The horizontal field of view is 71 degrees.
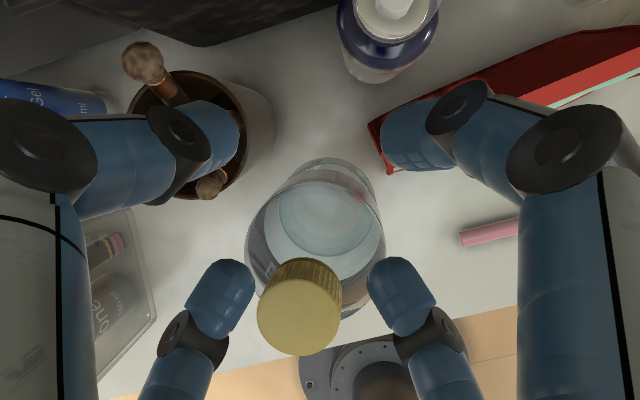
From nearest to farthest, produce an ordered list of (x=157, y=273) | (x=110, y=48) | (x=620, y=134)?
(x=620, y=134), (x=110, y=48), (x=157, y=273)

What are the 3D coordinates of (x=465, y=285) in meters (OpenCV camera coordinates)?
(0.134, 0.079, 0.415)

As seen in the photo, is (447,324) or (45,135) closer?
(45,135)

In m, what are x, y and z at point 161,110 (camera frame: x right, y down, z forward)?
(-0.034, -0.019, 0.096)

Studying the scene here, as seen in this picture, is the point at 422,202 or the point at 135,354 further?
the point at 135,354

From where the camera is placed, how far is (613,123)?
0.209 feet

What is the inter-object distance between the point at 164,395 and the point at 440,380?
77 millimetres

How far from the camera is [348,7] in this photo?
230mm

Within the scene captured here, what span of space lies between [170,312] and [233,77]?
0.235 meters

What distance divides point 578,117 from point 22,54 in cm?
40.5

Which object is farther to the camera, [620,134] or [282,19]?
[282,19]

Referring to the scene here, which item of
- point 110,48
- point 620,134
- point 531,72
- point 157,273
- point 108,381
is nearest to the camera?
point 620,134

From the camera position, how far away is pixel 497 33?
14.53 inches

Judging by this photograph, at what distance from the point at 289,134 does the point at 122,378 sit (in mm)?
306

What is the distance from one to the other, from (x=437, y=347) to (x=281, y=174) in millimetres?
289

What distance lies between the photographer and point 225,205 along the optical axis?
1.366ft

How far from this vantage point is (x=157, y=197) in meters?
0.098

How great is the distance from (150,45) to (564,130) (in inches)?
8.22

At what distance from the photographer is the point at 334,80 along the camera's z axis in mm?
386

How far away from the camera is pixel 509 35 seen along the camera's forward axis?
36.9 centimetres

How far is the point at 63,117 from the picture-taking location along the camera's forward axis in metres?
0.072

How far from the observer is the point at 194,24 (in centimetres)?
30.2

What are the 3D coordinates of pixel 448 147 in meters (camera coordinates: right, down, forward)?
(0.029, -0.012, 0.100)
